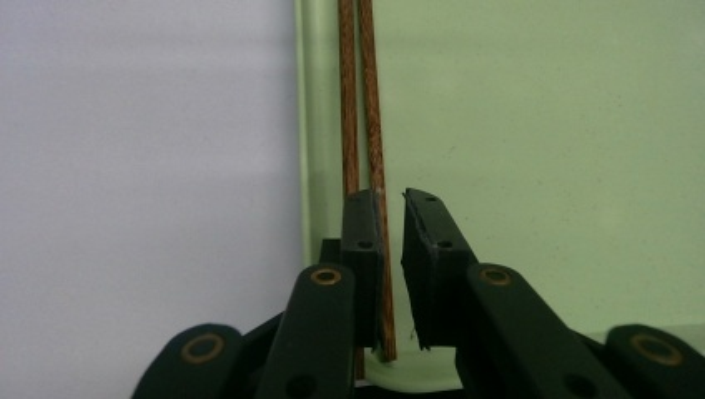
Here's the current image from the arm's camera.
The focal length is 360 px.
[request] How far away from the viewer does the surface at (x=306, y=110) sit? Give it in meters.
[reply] Somewhere near 0.144 meters.
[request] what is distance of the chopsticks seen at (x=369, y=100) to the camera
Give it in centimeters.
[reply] 14.7 centimeters.
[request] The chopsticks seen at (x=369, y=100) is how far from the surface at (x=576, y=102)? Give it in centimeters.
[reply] My estimate is 9.5 centimeters.
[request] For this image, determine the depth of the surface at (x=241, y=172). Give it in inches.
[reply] 5.3 inches or so.
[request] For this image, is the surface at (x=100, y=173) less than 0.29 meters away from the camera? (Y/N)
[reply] Y
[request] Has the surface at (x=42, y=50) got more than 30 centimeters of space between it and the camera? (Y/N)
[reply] N
